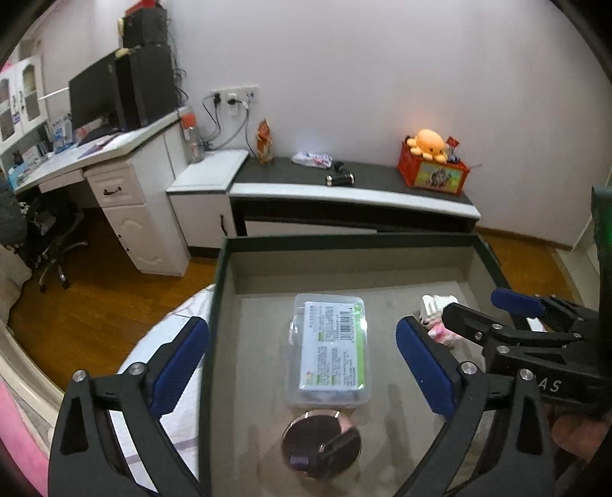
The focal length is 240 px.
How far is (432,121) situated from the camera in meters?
0.954

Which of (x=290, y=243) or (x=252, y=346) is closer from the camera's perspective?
(x=252, y=346)

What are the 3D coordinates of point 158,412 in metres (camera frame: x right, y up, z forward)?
(-0.048, -0.055, 0.055)

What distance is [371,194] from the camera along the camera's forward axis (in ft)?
3.081

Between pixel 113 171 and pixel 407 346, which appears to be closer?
pixel 407 346

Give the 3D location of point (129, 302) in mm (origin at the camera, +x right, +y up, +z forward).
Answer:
(-913, -272, 990)

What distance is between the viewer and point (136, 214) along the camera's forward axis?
813 millimetres

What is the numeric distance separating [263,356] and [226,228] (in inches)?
37.69

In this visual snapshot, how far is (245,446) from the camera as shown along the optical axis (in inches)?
5.12

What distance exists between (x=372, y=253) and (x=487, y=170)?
4.912 ft

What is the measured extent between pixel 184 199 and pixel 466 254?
1.034m

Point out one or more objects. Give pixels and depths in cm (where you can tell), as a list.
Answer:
- desk [84, 164]
- dark-rimmed box [226, 267]: 20.1 cm
- round rose-gold compact [320, 443]: 9.7 cm

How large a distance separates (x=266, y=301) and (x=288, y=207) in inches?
31.11

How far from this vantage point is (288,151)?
115.7 centimetres

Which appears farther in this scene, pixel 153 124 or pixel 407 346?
pixel 153 124

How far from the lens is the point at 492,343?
3.42 inches

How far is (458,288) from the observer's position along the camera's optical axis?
9.25 inches

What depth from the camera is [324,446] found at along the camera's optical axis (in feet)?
0.315
